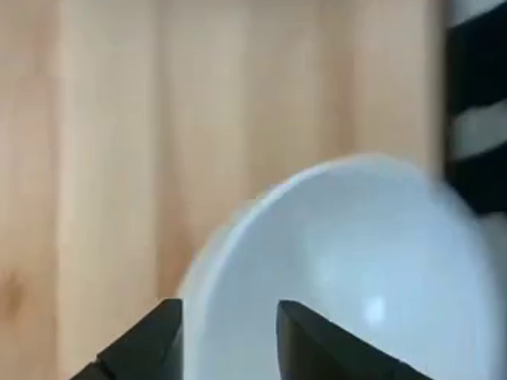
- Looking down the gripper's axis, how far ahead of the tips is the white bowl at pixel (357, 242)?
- 11.3 centimeters
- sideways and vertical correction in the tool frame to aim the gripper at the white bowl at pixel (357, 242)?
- 6.7 centimeters to the right; 2.5 centimeters down
